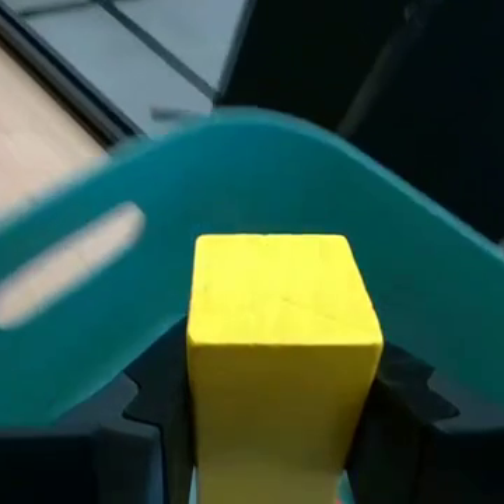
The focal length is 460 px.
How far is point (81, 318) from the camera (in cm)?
16.0
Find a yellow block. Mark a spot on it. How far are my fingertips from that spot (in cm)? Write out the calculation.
Where the fingertips would meet: at (259, 331), depth ≈ 10.9 cm
Yellow block: at (283, 328), depth ≈ 7.4 cm
Forward = object depth - fingertip depth = 7.4 - 10.9 = -3.5 cm
Right of the fingertips ≈ 0.1 cm
Down from the fingertips ≈ -0.6 cm
Distance = √(forward² + right² + down²) = √((-3.5)² + 0.1² + (-0.6)²) = 3.6 cm
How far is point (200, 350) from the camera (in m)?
0.073
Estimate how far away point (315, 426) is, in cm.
8.2
